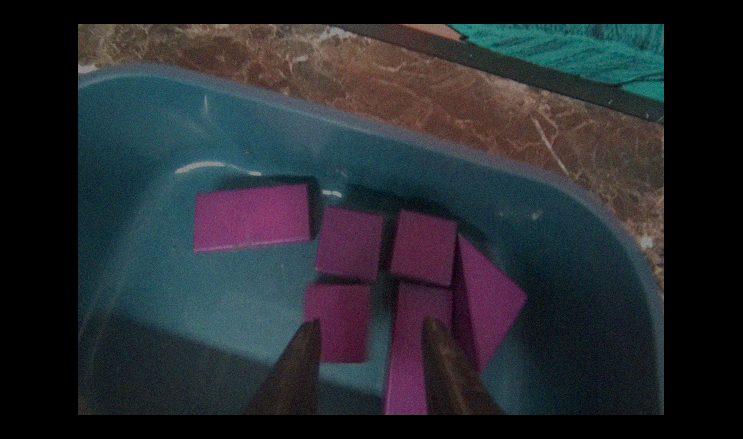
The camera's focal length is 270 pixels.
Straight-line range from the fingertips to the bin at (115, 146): 140 mm.
